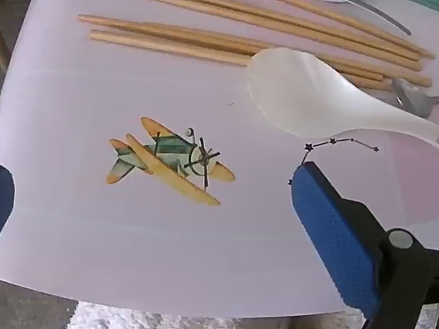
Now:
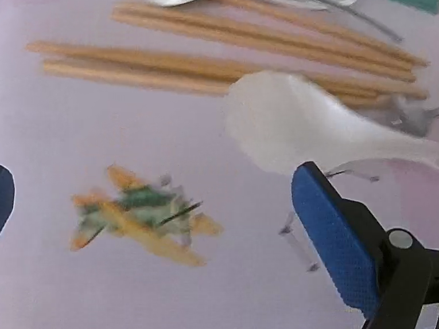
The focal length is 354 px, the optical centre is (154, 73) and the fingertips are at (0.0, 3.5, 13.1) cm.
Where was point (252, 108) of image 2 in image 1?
[269, 78]
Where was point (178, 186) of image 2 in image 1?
[200, 138]
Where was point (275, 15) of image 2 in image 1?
[296, 4]
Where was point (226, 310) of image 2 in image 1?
[235, 247]
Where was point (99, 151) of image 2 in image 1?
[133, 105]
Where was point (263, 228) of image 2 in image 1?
[271, 179]
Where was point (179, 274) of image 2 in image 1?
[196, 211]
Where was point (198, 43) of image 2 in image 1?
[226, 23]
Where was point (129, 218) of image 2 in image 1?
[157, 161]
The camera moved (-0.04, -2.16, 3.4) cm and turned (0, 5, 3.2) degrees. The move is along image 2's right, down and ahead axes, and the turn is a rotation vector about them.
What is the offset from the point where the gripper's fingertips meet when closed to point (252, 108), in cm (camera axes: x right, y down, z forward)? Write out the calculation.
Match in image 1: (269, 78)
Lens distortion: small
Without the rotation = (269, 78) rotated by (0, -5, -3.2) degrees = (236, 72)
Disparity in y = 72 - 108 = -36 px
Pixels from centre = 72 - 73 = -1 px
Depth = (focal length · move down - pixels from centre · move ahead) / disparity = (354 · (-2.16) - (-1) · 3.4) / (-36) = (-764.64 - (-3.4)) / (-36) = -761.24 / (-36) = 21.1 cm
Right of the camera ≈ 6.1 cm
Down from the camera ≈ 2.2 cm
From the fingertips = (right, down, depth) - fingertips = (6.1, 2.2, 21.1) - (0.0, 3.5, 13.1) = (6.1, -1.3, 8.0) cm
If I closed now, would that point be between the fingertips? no
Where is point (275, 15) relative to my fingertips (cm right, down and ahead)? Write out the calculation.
Match in image 1: (296, 4)
Lens distortion: too large to triangulate
Depth ≈ 27.4 cm
Right of the camera ≈ 9.9 cm
Down from the camera ≈ -4.7 cm
From the fingertips = (right, down, depth) - fingertips = (9.9, -4.7, 27.4) - (0.0, 3.5, 13.1) = (9.9, -8.2, 14.3) cm
If I closed now, would that point be between the fingertips? no
